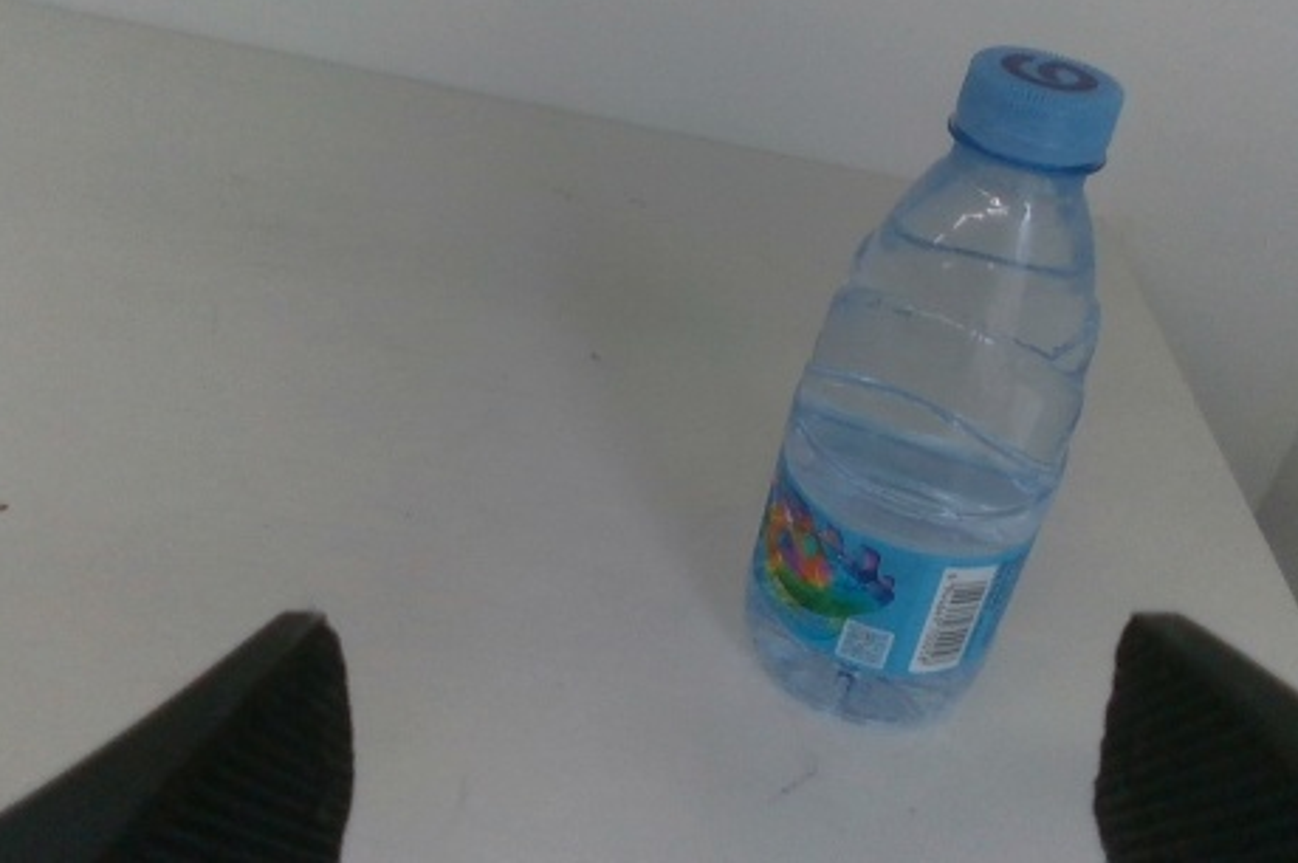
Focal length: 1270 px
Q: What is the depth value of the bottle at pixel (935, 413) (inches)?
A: about 10.5 in
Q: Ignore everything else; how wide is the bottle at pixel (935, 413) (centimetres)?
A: about 5.8 cm
